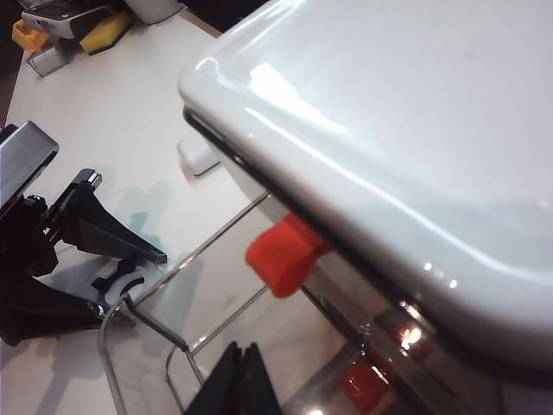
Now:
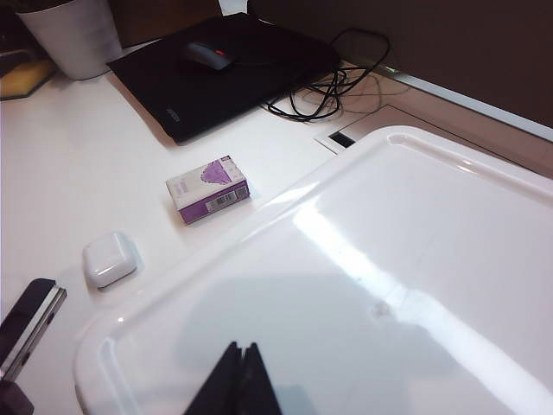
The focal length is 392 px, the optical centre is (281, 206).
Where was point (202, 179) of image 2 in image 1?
hidden
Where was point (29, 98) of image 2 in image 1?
[115, 47]
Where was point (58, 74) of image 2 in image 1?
[135, 24]
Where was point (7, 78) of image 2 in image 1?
[92, 33]
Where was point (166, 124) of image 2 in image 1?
hidden
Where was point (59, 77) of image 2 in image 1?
[136, 26]
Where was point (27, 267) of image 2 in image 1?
[130, 172]
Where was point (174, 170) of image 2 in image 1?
hidden
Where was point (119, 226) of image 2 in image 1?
hidden
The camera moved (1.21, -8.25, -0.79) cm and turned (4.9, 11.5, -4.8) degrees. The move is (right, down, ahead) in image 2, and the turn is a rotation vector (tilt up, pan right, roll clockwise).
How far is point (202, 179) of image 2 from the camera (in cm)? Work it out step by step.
In image 1: hidden, so can't triangulate
Estimated depth ≈ 41.1 cm
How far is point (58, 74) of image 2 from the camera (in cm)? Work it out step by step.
In image 1: (135, 24)
Lens distortion: small
With the camera's turn undone = (135, 24) rotated by (-4.9, -11.5, 4.8) degrees = (61, 33)
Parallax in y = 33 - 74 = -41 px
Pixels from centre = 33 - 206 = -173 px
Depth = (focal length × move down - pixels from centre × move ahead) / parallax = (392 × (-8.25) - (-173) × (-0.79)) / (-41) = (-3234 - 136.67) / (-41) = -3370.67 / (-41) = 82.2 cm
